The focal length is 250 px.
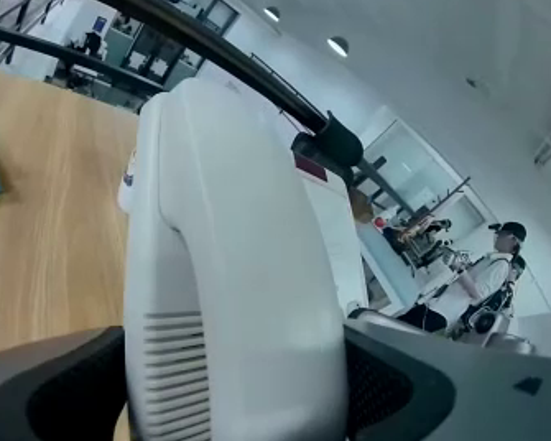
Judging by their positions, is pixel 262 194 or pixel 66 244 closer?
pixel 262 194

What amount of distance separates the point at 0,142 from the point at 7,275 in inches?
8.45

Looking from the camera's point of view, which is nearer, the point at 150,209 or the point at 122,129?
the point at 150,209

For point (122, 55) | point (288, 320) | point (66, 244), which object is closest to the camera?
point (288, 320)

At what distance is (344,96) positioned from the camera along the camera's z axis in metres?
5.33

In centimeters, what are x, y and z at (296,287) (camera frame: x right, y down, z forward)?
(0.7, 2.1, 7.8)

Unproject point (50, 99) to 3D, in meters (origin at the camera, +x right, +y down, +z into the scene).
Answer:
(-0.424, -0.239, 0.324)

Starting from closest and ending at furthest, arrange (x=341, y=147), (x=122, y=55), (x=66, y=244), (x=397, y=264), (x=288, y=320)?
(x=288, y=320), (x=66, y=244), (x=341, y=147), (x=397, y=264), (x=122, y=55)

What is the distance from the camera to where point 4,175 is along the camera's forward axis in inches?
7.74

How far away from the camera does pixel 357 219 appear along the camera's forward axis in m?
1.51

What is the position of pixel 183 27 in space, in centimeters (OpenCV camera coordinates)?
(-21.7, -50.9, 51.4)

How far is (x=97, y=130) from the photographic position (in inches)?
14.95

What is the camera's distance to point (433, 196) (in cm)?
505.3

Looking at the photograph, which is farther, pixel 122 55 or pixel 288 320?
pixel 122 55

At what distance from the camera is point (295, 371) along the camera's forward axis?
0.07 meters

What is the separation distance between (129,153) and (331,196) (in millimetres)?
402

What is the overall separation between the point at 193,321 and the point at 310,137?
1.02 metres

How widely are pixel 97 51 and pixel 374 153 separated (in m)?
6.64

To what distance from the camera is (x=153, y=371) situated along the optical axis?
7.3 centimetres

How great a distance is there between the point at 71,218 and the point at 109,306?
0.428ft

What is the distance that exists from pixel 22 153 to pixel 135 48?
6246 millimetres

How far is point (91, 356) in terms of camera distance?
0.207 ft

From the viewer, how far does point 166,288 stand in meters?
0.08
